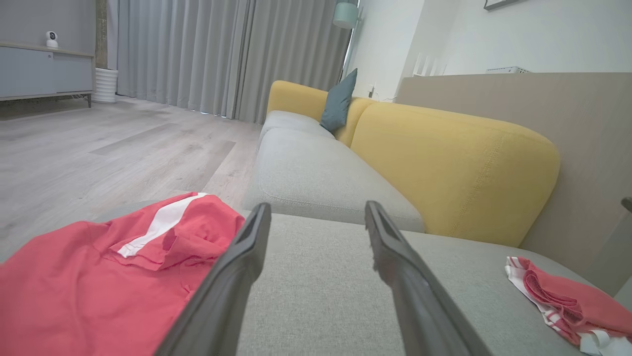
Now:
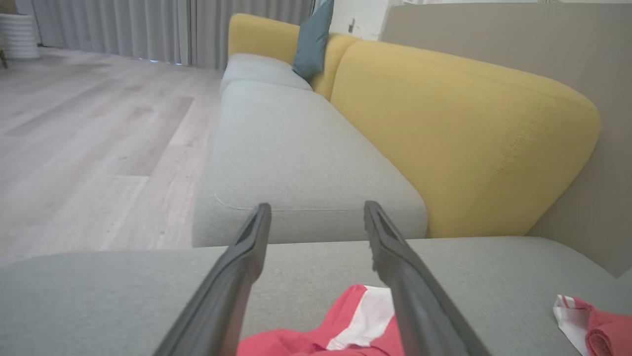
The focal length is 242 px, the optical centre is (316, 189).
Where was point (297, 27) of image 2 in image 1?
[326, 93]
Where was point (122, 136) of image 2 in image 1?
[178, 164]
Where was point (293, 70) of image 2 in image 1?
[321, 125]
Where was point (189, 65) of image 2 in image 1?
[233, 118]
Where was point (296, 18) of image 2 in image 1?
[325, 86]
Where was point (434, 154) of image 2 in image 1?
[429, 180]
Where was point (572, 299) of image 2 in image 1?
[516, 258]
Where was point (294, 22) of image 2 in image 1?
[323, 89]
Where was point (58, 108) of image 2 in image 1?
[130, 139]
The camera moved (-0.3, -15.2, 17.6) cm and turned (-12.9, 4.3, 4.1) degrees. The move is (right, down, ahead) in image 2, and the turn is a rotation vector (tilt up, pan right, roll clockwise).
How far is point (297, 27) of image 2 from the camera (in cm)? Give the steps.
In image 1: (326, 93)
Lens distortion: small
Corrected for the turn = (326, 93) rotated by (12.9, -4.3, -4.1) degrees = (298, 22)
Parallax in y = 22 − 27 = -5 px, too small to triangulate
Depth ≈ 230.1 cm
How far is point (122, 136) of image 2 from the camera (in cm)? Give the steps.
In image 1: (178, 164)
Lens distortion: too large to triangulate
Depth ≈ 122.8 cm
